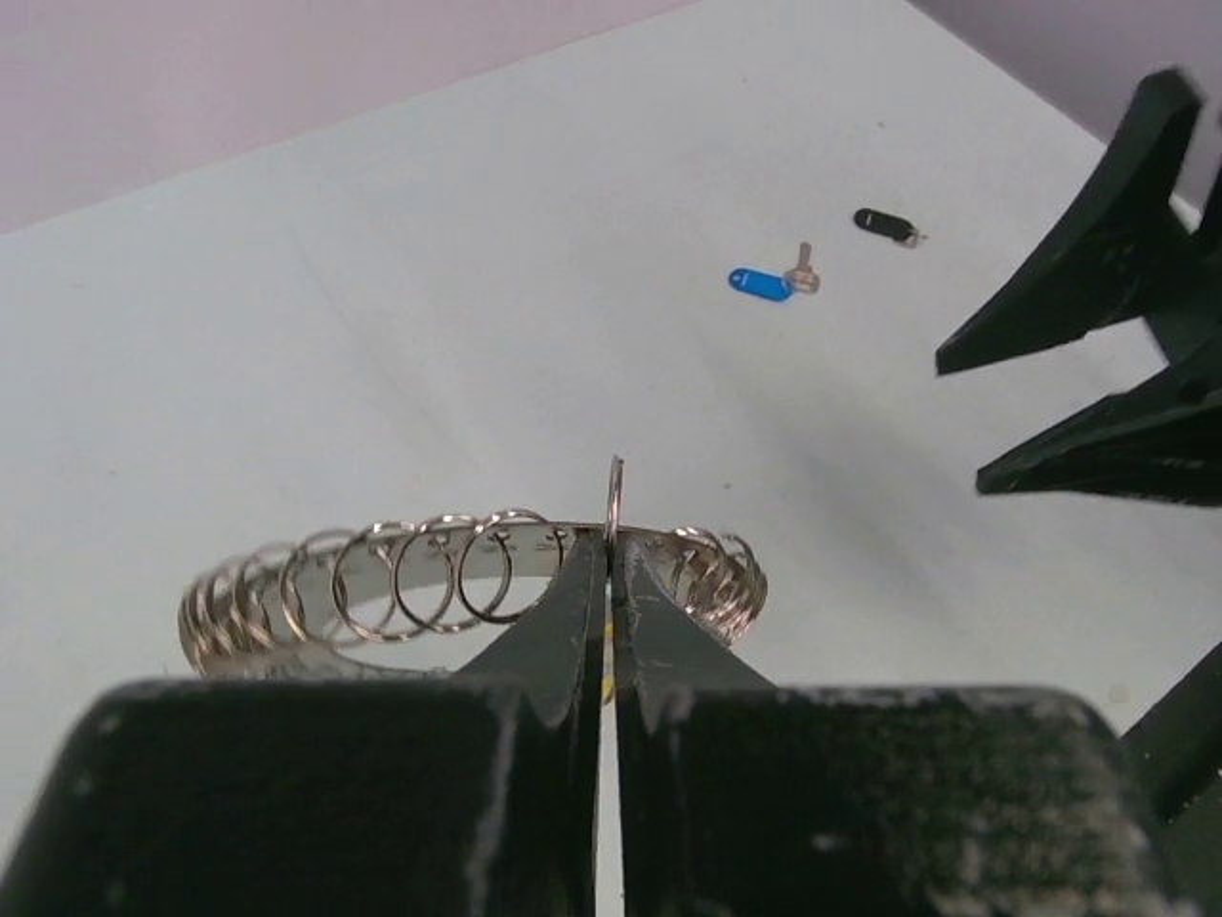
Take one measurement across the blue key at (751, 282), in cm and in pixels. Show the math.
True span: about 4.7 cm
Endpoints: (729, 277), (790, 292)
Span in the image = sqrt((790 - 729)^2 + (292 - 277)^2) = 63 px
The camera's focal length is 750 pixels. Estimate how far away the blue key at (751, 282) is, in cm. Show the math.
Depth = focal length * true span / span in the image = 750 * 4.7 / 63 = 56.0 cm
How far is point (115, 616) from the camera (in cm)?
41.0
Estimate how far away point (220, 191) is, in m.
0.573
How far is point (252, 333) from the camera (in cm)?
51.1
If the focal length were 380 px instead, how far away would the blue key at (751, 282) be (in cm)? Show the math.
Depth = focal length * true span / span in the image = 380 * 4.7 / 63 = 28.3 cm
